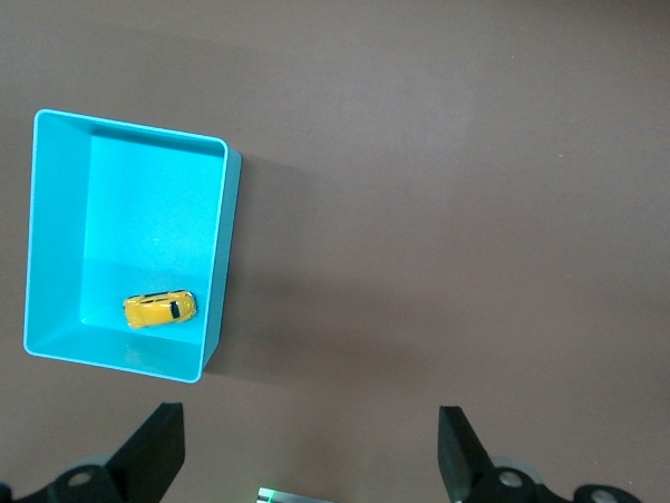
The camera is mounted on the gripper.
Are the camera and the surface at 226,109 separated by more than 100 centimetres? No
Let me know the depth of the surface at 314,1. 58.6 centimetres or so.
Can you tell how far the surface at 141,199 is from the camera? The camera is 64.1 centimetres from the surface at 141,199.
